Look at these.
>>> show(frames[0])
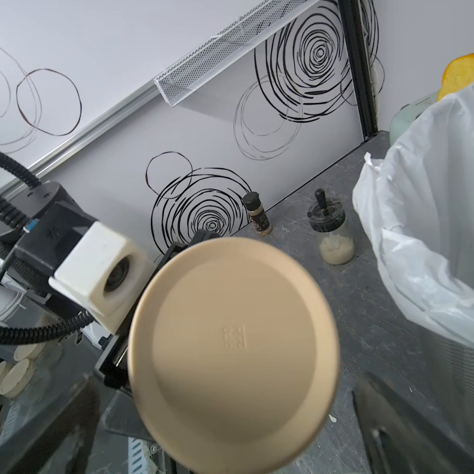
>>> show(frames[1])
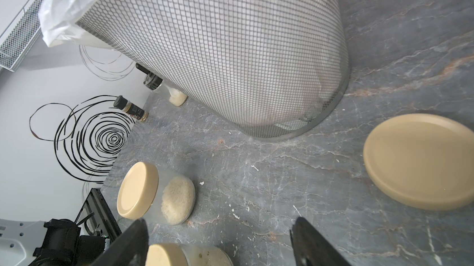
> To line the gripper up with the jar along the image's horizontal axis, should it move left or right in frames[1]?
Left.
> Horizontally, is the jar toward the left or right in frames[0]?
Right.
